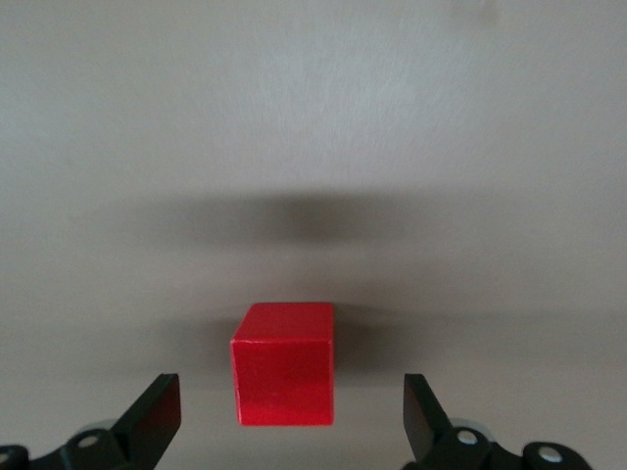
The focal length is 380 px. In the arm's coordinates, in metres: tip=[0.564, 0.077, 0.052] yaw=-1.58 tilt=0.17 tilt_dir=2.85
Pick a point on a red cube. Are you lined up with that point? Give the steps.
Red cube: at (282, 364)
Spot straight below the gripper: (295, 368)
Offset right in the picture ≈ -0.005 m
Offset up in the picture ≈ 0.002 m
Picture right, in the arm's axes = (cos(yaw), sin(yaw)) = (cos(-1.58), sin(-1.58)) = (-0.009, -1.000)
Picture up, in the arm's axes = (-sin(yaw), cos(yaw)) = (1.000, -0.009)
Move = offset right × picture right + offset up × picture up = -0.005 × (-0.009, -1.000) + 0.002 × (1.000, -0.009) = (0.002, 0.005) m
Target = tip + move = (0.564, 0.077) + (0.002, 0.005) = (0.566, 0.082) m
Distance to move = √(0.002² + 0.005²) = 0.005 m
Lined up (within 0.02 m)? 0.005 < 0.02, so yes
